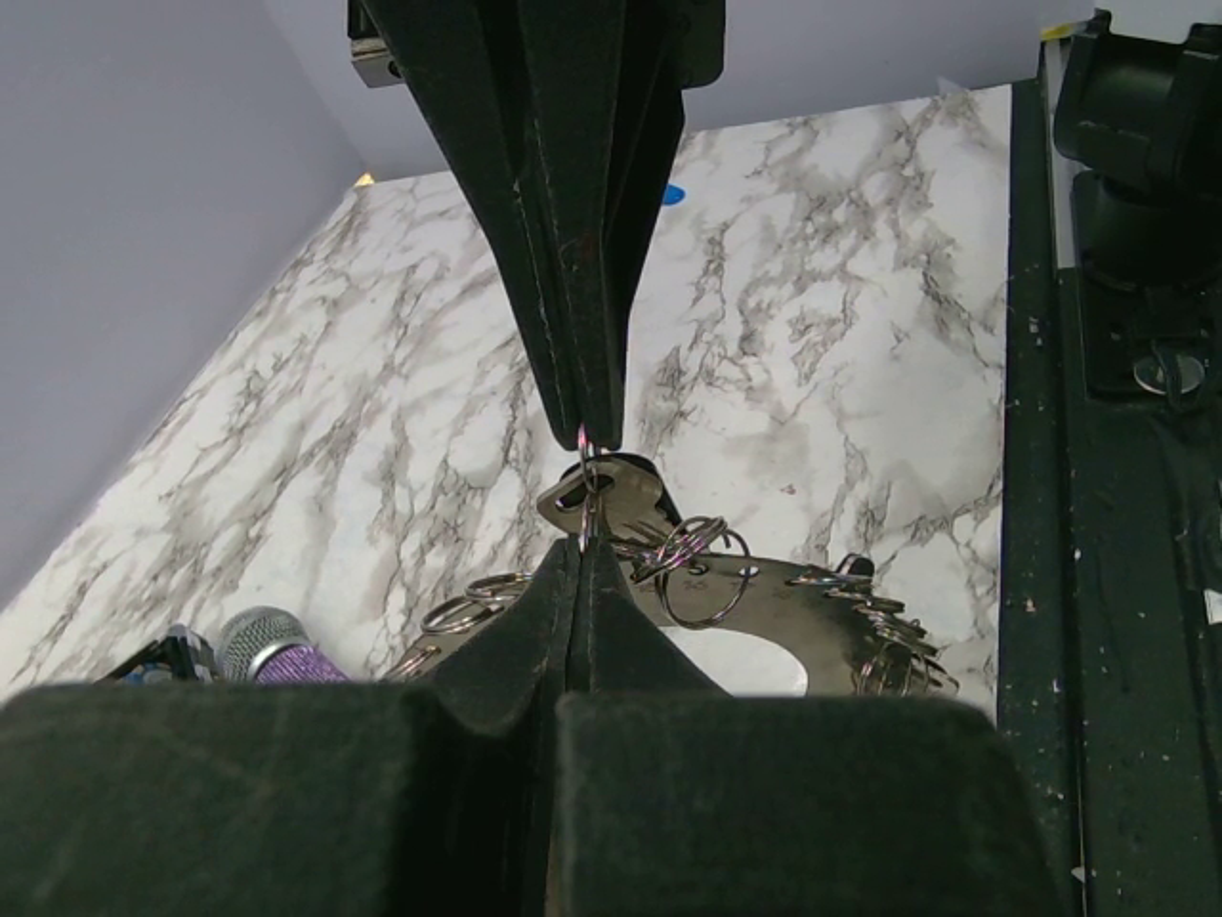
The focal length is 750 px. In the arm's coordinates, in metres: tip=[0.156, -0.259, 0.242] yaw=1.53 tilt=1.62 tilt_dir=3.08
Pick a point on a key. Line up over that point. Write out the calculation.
Key: pixel (638, 507)
Going straight down, the gripper lands at: (787, 868)
Gap right in the picture: about 0.010 m (as if seen from straight overhead; perspective puts the point's pixel left of the landing spot)
Gap up in the picture: about 0.013 m
Picture right, in the arm's axes = (cos(yaw), sin(yaw)) = (cos(1.53), sin(1.53)) = (0.041, 0.999)
Picture up, in the arm's axes = (-sin(yaw), cos(yaw)) = (-0.999, 0.041)
Move = gap right * picture right + gap up * picture up = 0.010 * (0.041, 0.999) + 0.013 * (-0.999, 0.041) = (-0.013, 0.011) m
Goal = tip + move = (0.156, -0.259) + (-0.013, 0.011) = (0.143, -0.248) m
Distance to move = sqrt((-0.013)^2 + 0.011^2) = 0.017 m
Lined up to begin with (within 0.02 m)? 0.017 < 0.02, so yes
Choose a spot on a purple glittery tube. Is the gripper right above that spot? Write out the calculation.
Purple glittery tube: pixel (298, 663)
Going straight down, the gripper lands at: (787, 868)
Gap right in the picture: about -0.241 m
Gap up in the picture: about 0.110 m
Picture right, in the arm's axes = (cos(yaw), sin(yaw)) = (cos(1.53), sin(1.53)) = (0.041, 0.999)
Picture up, in the arm's axes = (-sin(yaw), cos(yaw)) = (-0.999, 0.041)
Move = gap right * picture right + gap up * picture up = -0.241 * (0.041, 0.999) + 0.110 * (-0.999, 0.041) = (-0.120, -0.236) m
Goal = tip + move = (0.156, -0.259) + (-0.120, -0.236) = (0.036, -0.495) m
Distance to move = sqrt((-0.120)^2 + (-0.236)^2) = 0.265 m
Lined up (within 0.02 m)? 0.265 >= 0.02, so no
